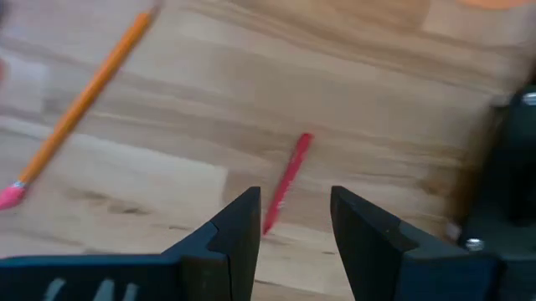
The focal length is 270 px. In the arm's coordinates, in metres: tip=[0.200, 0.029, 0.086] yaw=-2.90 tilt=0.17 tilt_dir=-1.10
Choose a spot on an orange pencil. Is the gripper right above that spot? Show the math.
Orange pencil: pixel (12, 195)
Spot straight below the gripper: (292, 151)
Gap right in the image ≈ -0.219 m
Gap up in the image ≈ -0.037 m
Image right, in the arm's axes = (cos(yaw), sin(yaw)) = (cos(-2.90), sin(-2.90)) = (-0.971, -0.239)
Image up, in the arm's axes = (-sin(yaw), cos(yaw)) = (0.239, -0.971)
Move = gap right * image right + gap up * image up = -0.219 * (-0.971, -0.239) + (-0.037) * (0.239, -0.971) = (0.204, 0.088) m
Target = tip + move = (0.200, 0.029) + (0.204, 0.088) = (0.404, 0.117) m
Length of the move = sqrt(0.204^2 + 0.088^2) = 0.222 m
Lined up (within 0.02 m)? 0.222 >= 0.02, so no
